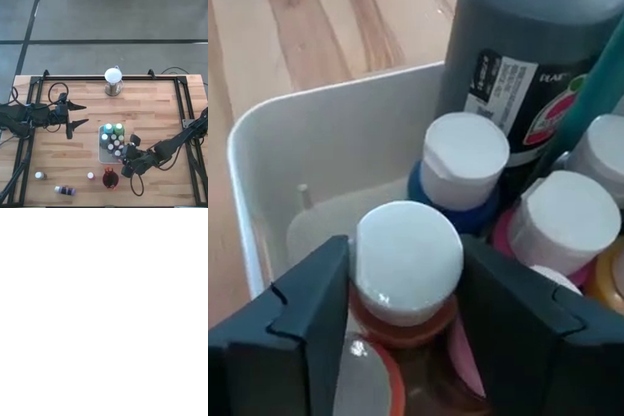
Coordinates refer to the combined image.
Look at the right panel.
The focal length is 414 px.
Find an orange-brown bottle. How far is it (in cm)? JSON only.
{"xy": [407, 255], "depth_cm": 9.6}
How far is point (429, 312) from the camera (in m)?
0.095
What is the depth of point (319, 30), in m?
0.322
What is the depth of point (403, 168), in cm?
23.0
